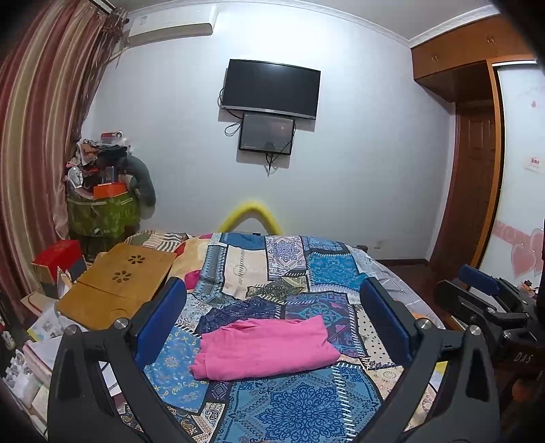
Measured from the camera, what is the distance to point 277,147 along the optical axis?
1.507 meters

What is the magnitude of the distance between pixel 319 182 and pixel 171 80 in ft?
5.057

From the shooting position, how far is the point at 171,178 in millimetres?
1556

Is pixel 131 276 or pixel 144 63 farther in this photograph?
pixel 144 63

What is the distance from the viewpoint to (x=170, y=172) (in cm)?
154.2

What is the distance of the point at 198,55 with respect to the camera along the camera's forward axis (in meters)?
1.272

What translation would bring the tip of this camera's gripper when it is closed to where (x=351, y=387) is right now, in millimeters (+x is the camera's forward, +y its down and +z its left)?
(118, 249, -133)

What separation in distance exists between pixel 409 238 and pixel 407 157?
2.884 feet

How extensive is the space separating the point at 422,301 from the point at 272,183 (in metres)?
1.336

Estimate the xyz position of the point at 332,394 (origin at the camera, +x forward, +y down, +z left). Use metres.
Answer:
(0.238, 0.281, -0.095)

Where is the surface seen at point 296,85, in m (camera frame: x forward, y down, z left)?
(1.373, -1.041, -0.178)

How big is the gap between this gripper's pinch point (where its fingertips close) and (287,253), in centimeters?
77.7

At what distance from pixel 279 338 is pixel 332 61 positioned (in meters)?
1.961

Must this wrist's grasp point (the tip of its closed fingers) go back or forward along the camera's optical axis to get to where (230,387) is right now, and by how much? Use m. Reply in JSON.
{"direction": "forward", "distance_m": 0.148}

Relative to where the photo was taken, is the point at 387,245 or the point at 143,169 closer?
the point at 143,169

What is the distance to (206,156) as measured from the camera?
154.5 cm

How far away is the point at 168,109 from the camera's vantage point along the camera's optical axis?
1390 mm

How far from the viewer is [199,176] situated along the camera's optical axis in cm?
158.1

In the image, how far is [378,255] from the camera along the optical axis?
1.982m

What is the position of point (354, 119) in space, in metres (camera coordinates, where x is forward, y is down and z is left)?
(1.552, -0.858, -0.696)

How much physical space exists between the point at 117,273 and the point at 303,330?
69.6 cm

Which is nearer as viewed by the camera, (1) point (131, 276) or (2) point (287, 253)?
(1) point (131, 276)

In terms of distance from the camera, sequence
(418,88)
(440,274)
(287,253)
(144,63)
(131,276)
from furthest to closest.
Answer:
(440,274) → (418,88) → (144,63) → (287,253) → (131,276)

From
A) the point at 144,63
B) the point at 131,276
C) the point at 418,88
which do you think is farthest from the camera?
the point at 418,88

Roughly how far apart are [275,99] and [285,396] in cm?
165.5

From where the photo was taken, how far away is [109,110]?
1.291 m

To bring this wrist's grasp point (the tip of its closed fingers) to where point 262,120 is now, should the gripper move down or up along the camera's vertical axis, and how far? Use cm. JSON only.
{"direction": "up", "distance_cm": 77.4}
